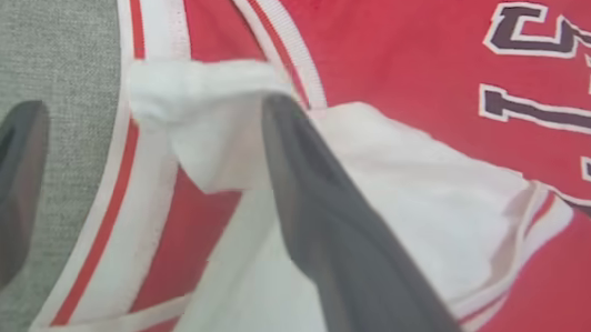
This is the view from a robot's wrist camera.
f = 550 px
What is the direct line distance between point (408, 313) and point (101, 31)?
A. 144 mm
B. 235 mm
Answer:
A. 144 mm
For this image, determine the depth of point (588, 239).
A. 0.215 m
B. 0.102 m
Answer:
A. 0.215 m
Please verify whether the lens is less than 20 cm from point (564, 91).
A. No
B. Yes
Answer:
A. No
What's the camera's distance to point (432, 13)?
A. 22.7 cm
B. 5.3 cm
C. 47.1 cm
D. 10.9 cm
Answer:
A. 22.7 cm
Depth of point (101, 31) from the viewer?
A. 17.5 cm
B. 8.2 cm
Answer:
A. 17.5 cm
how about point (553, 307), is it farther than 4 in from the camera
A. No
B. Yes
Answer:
B. Yes
